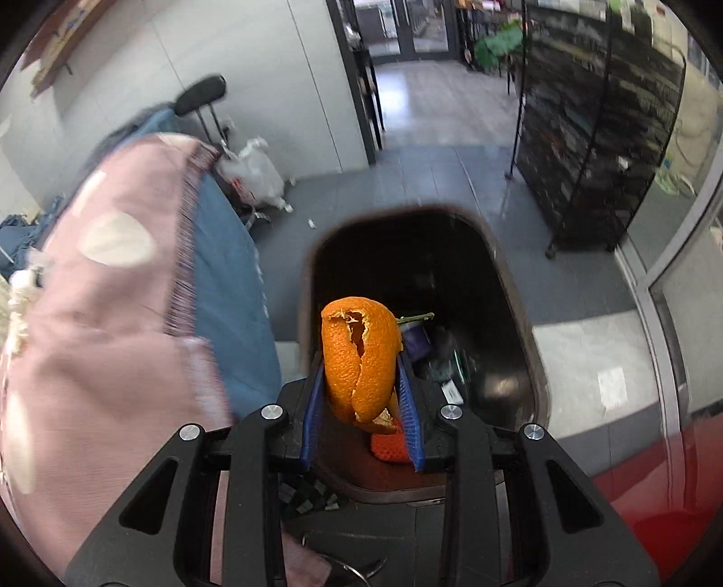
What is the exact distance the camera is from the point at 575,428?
1.753 ft

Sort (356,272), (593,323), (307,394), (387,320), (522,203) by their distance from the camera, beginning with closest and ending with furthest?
(307,394) < (387,320) < (356,272) < (593,323) < (522,203)

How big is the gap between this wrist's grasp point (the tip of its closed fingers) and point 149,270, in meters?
0.173

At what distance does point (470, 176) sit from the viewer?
111.0 cm

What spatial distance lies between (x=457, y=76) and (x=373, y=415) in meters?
3.622

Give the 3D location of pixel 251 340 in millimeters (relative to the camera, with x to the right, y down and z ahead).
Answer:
(-143, 62, 333)

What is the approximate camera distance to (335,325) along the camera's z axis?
10.9cm

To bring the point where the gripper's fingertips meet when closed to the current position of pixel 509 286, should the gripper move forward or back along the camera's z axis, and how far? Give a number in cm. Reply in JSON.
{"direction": "forward", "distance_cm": 10.5}

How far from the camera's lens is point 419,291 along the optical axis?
44.2 cm

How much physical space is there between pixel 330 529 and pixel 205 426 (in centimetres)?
70.4

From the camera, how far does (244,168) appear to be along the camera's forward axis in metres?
1.050

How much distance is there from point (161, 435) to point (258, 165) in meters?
1.245

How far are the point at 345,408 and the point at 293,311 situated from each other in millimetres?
842

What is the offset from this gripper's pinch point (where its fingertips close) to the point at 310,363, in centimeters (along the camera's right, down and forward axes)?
(-4.9, 2.8, 11.5)

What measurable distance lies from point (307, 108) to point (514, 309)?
1196 millimetres

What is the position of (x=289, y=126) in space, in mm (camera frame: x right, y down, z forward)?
(-338, -761, 1077)

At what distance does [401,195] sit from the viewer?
111.9 cm

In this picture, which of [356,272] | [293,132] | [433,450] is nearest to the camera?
[433,450]

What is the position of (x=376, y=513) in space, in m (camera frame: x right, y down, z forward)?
(0.034, 0.567, 0.549)

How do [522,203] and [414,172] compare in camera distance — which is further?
[414,172]

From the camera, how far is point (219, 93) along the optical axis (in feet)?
2.453

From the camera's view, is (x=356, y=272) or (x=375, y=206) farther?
(x=375, y=206)

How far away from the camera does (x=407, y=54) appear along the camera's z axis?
9.348 feet

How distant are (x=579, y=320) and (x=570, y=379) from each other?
7.87 inches

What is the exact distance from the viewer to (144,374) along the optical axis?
0.104 meters

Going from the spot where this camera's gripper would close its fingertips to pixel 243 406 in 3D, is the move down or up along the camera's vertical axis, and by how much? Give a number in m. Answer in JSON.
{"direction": "down", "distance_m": 0.060}

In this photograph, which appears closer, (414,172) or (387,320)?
(387,320)
